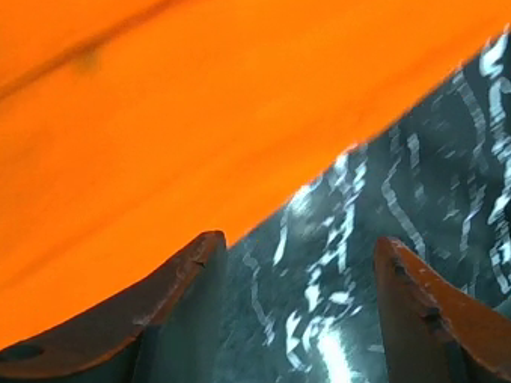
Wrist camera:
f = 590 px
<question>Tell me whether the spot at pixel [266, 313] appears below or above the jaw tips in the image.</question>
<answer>below</answer>
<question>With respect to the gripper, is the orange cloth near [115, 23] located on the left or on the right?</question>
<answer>left</answer>
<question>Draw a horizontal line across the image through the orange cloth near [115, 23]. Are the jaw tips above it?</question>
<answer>no</answer>
